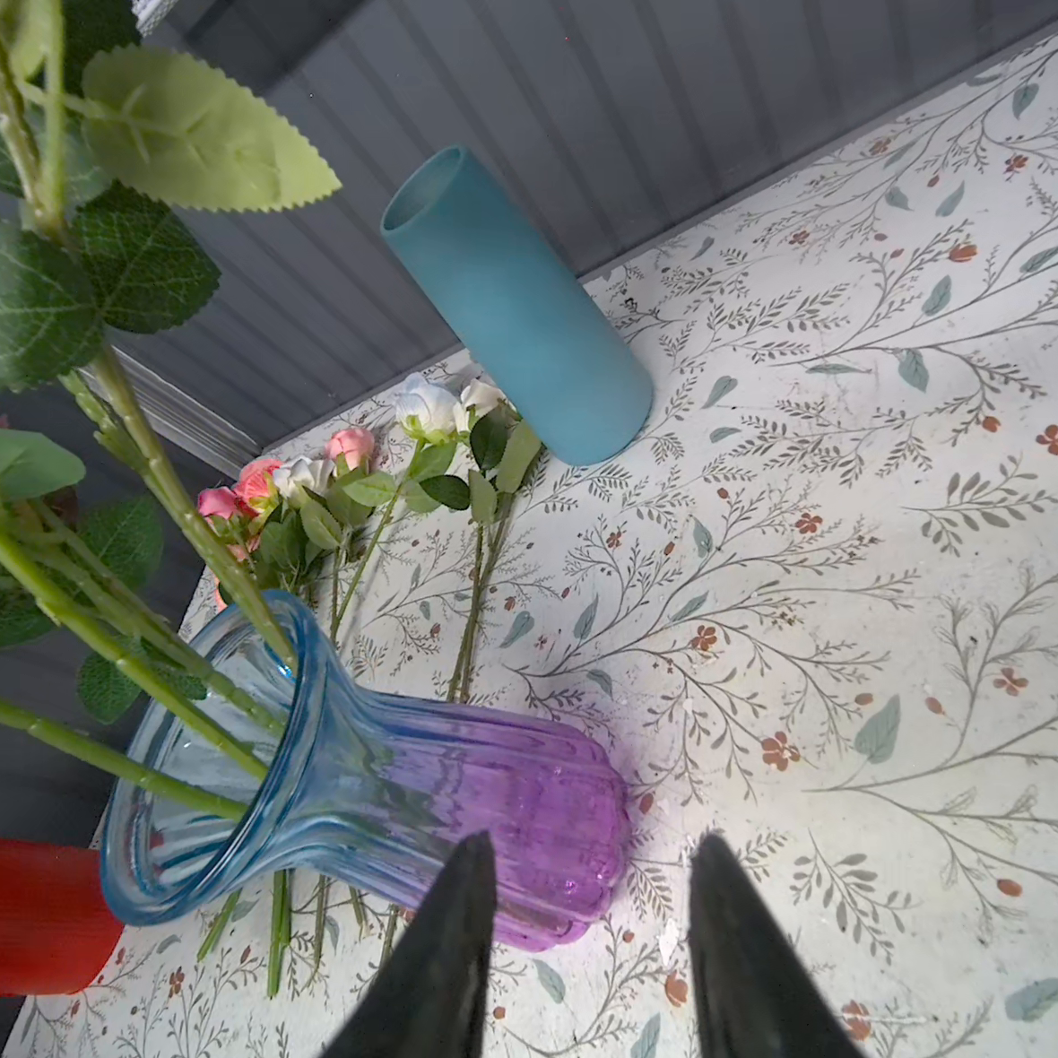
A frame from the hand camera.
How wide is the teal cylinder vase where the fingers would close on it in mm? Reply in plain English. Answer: 82 millimetres wide.
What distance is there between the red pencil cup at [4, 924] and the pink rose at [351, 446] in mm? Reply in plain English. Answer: roughly 466 millimetres
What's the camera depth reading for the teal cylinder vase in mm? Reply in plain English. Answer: The depth is 363 millimetres.
